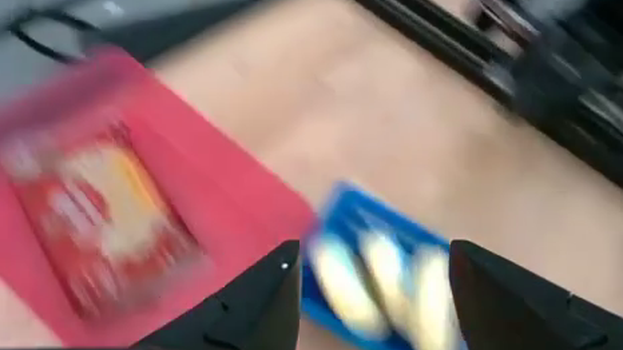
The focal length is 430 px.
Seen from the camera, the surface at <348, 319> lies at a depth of thirty-one centimetres.
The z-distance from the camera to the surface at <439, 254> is thirty-four centimetres.
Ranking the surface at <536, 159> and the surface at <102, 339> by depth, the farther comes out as the surface at <536, 159>.
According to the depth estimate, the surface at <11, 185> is thirty-six centimetres from the camera.
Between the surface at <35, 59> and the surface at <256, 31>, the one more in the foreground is the surface at <256, 31>.
